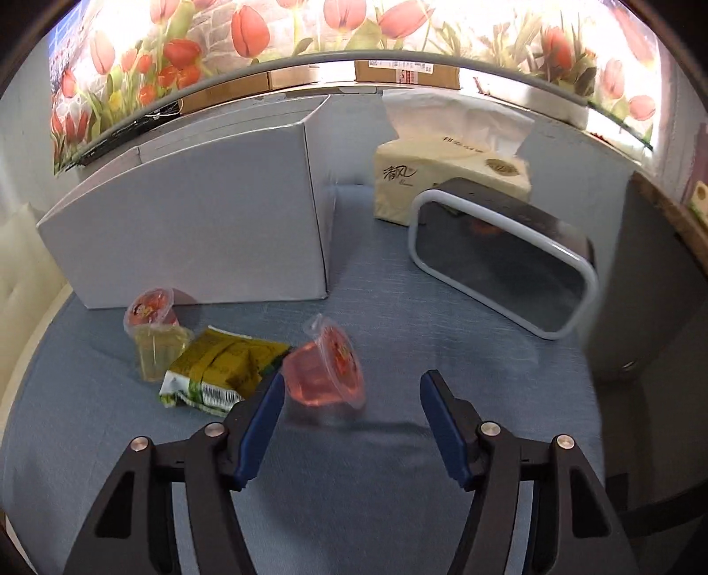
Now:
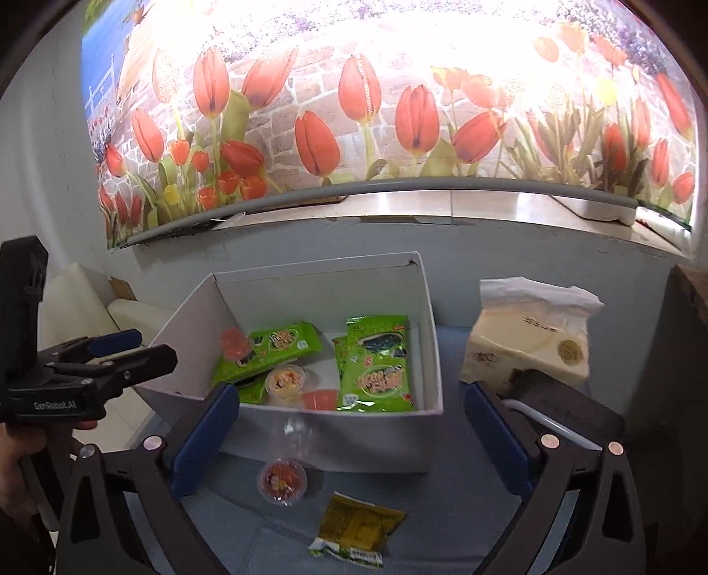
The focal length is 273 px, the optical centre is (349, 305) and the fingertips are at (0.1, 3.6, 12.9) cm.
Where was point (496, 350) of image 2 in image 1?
[409, 160]
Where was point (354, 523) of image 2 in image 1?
[215, 350]
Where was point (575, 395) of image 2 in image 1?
[514, 200]
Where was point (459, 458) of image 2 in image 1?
[370, 286]
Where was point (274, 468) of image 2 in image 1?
[142, 298]
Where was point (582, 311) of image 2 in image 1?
[512, 129]
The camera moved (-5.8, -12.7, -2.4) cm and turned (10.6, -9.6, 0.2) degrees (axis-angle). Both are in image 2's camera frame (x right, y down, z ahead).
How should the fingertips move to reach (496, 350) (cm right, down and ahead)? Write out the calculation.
In image 1: (409, 160)
Lens distortion: too large to triangulate
Depth ≈ 23.3 cm
Right of the camera ≈ 14.2 cm
Down from the camera ≈ 4.4 cm
From the fingertips = (right, down, depth) - fingertips = (14.2, 4.4, 23.3) - (0.1, 3.6, 12.9) = (14.1, 0.8, 10.4) cm
Would closing now pinch that exact spot? no
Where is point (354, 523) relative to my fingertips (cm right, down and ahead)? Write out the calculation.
In image 1: (215, 350)
Lens distortion: too large to triangulate
Depth ≈ 17.2 cm
Right of the camera ≈ 0.4 cm
Down from the camera ≈ 18.1 cm
From the fingertips = (right, down, depth) - fingertips = (0.4, 18.1, 17.2) - (0.1, 3.6, 12.9) = (0.3, 14.5, 4.3) cm
Would closing now pinch that exact spot? no
